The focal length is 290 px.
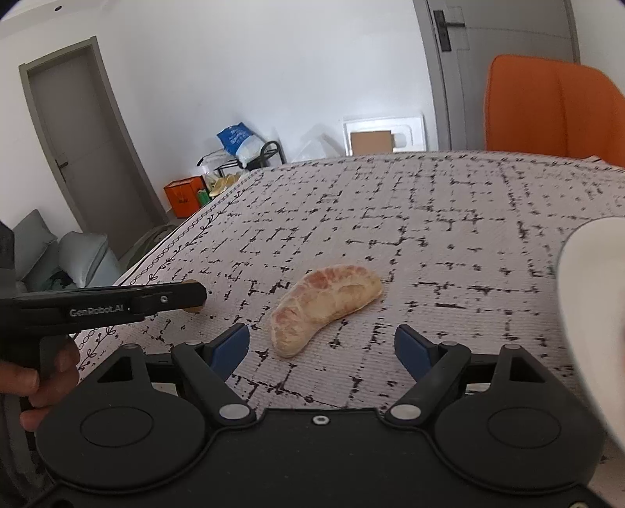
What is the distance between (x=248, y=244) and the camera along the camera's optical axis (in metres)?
0.307

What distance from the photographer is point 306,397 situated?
157mm

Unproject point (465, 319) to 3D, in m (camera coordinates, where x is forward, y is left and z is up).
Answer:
(0.169, -0.093, -0.039)

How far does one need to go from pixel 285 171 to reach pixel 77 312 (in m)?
0.407

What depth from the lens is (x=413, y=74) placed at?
127.1cm

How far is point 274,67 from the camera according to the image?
1516 mm

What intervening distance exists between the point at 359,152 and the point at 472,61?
85.8 centimetres

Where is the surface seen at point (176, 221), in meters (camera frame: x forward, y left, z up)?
(2.448, 1.333, 0.339)

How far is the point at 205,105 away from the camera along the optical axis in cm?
183.3

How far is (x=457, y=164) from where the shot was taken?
34.6cm

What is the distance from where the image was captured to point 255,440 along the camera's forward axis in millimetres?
48

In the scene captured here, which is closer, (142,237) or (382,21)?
(382,21)

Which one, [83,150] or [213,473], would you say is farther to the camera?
[83,150]

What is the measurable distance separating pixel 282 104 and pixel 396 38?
82.3 cm

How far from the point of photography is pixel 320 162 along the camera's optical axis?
0.466m

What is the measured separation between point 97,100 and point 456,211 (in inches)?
111.78

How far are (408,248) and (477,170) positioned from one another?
0.596 ft

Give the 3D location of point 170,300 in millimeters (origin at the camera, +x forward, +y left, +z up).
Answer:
(184, 105, -30)

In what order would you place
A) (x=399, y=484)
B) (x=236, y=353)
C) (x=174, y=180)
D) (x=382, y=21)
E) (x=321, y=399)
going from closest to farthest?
(x=399, y=484), (x=236, y=353), (x=321, y=399), (x=382, y=21), (x=174, y=180)

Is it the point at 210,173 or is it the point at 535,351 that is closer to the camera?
the point at 535,351

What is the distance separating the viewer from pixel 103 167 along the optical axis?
1.905m

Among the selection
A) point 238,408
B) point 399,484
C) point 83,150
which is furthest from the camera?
point 83,150

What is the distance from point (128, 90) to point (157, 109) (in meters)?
0.405
